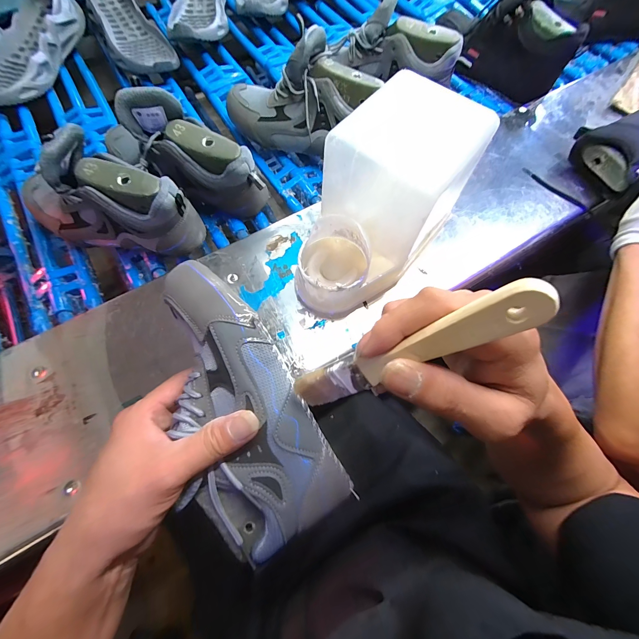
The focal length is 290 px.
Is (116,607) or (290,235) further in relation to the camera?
(290,235)

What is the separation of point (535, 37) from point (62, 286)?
90.3 cm

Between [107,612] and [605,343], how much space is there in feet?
1.79

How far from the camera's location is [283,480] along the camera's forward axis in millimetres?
223

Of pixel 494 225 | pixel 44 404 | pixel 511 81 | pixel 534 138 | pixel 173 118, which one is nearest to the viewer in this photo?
pixel 44 404

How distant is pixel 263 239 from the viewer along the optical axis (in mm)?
435

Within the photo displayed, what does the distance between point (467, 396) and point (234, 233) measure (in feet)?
1.40

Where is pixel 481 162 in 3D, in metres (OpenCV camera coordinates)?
(0.280, -0.272, 0.503)

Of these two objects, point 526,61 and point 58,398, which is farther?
point 526,61

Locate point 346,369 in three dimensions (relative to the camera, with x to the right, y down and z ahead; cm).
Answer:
(1.8, 3.2, 18.8)

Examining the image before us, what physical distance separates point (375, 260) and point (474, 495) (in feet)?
1.22

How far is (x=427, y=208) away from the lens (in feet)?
0.94

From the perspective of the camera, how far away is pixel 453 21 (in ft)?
2.04

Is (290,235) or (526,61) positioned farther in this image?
(526,61)

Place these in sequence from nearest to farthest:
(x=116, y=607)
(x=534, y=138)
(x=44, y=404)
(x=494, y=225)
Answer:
(x=116, y=607) → (x=44, y=404) → (x=494, y=225) → (x=534, y=138)

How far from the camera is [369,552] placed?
367mm

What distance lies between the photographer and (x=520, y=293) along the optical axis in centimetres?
12.1

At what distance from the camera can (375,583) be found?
1.035 ft

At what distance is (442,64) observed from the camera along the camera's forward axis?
1.651 feet

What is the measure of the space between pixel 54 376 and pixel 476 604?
480 millimetres

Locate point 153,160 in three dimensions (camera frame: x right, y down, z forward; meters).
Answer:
(-0.250, -0.239, 0.439)

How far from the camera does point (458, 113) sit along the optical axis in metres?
0.32

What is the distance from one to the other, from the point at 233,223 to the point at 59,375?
0.32 meters
